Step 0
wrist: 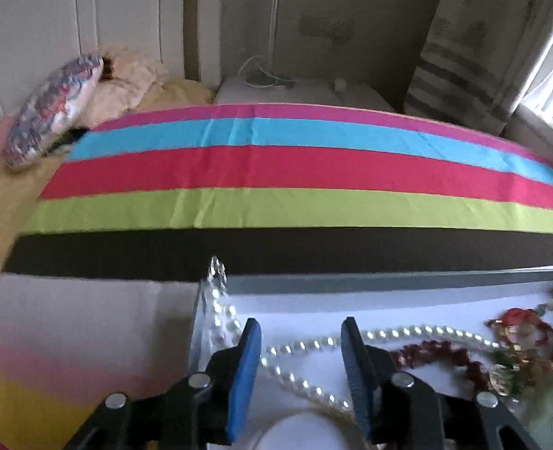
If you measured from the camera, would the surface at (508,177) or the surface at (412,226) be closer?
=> surface at (412,226)
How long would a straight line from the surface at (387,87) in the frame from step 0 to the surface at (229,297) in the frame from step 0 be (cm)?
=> 105.0
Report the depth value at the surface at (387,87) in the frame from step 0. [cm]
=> 92.3
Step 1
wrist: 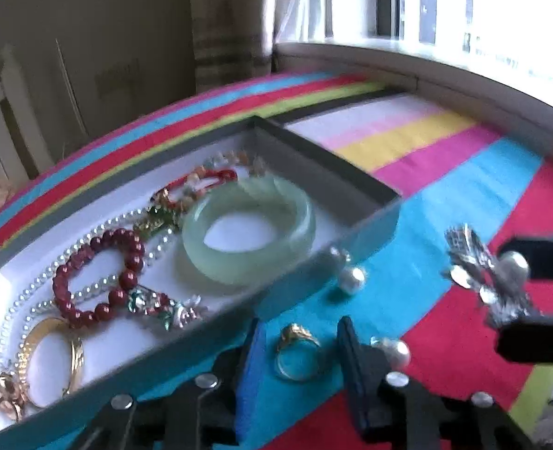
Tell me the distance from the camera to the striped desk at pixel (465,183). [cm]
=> 20.4
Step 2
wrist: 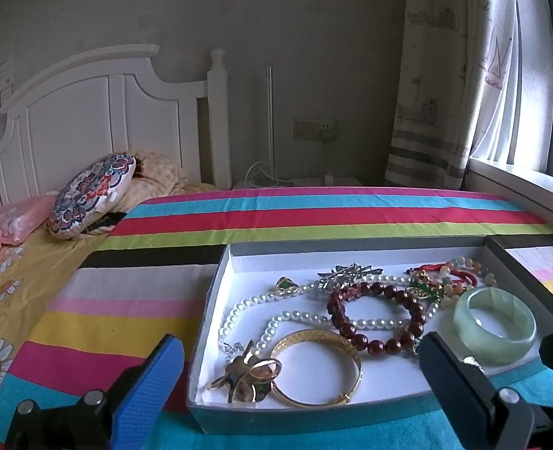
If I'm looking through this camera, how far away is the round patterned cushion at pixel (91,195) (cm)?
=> 72.0
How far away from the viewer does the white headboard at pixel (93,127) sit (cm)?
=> 102.3
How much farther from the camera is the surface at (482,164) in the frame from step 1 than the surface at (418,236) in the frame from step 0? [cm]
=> 3.0
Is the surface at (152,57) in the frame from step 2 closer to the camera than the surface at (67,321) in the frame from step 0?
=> No.
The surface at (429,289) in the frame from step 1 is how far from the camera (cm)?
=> 13.4
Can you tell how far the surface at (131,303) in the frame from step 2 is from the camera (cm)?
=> 23.8
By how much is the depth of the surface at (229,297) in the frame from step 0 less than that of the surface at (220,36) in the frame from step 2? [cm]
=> 80.5
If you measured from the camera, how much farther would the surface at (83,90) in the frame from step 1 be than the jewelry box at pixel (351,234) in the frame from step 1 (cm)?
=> 65.0
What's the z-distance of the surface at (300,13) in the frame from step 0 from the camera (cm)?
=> 73.0
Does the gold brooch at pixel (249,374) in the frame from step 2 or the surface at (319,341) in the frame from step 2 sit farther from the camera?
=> surface at (319,341) in the frame from step 2
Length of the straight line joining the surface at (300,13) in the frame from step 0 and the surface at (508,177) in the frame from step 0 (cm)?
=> 79.1
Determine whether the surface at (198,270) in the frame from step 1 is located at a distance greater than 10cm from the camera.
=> Yes.
